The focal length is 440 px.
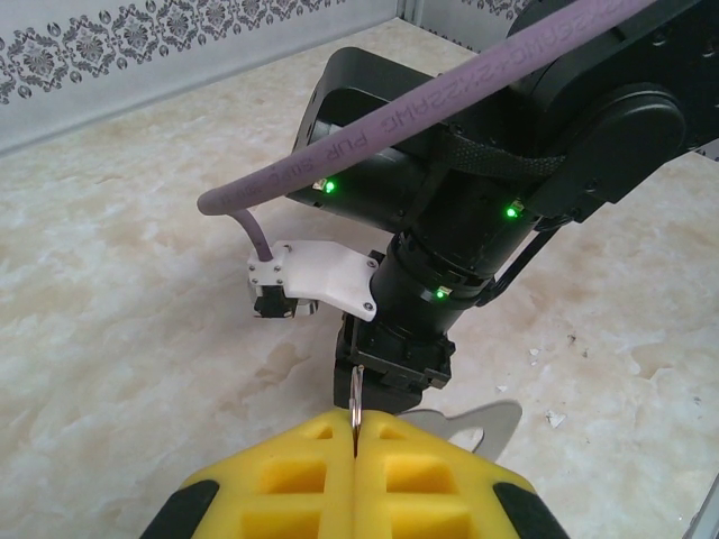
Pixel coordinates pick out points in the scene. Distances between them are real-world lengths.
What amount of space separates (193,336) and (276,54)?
52.7 cm

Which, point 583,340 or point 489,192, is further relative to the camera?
point 583,340

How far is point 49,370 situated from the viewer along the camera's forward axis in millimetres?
344

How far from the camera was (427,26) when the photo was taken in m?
0.857

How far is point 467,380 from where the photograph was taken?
13.87 inches

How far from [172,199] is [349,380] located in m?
0.319

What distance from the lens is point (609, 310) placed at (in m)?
0.401

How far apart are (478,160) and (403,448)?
11.9 centimetres

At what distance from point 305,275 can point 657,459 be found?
0.290 m

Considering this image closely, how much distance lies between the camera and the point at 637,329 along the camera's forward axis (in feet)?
1.274

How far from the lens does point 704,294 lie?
417mm

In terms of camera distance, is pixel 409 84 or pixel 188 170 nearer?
pixel 409 84

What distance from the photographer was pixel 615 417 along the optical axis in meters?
0.336

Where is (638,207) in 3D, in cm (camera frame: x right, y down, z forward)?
(32.5, -7.5, 49.6)

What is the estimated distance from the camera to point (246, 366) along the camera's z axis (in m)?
0.352

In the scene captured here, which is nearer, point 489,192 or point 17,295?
point 489,192

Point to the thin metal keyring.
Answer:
(356,387)

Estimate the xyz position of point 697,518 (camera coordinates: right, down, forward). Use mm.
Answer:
(231, 164, 294)
